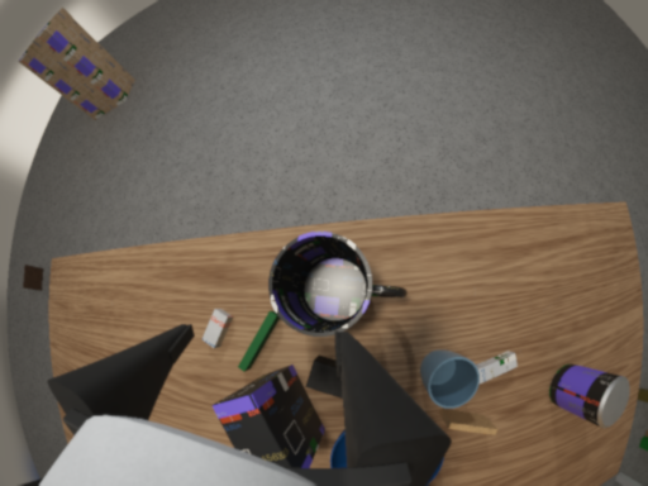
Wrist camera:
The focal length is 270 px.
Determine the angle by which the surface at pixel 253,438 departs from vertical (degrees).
90

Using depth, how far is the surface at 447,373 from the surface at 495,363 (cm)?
6

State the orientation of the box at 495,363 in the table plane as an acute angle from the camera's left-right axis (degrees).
15

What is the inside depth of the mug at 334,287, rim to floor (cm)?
11

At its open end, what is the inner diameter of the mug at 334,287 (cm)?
9

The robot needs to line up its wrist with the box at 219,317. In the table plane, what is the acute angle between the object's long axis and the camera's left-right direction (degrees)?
64

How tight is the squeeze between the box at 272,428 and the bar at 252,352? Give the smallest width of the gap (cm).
2

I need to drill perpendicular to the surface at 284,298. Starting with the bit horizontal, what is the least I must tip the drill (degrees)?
1

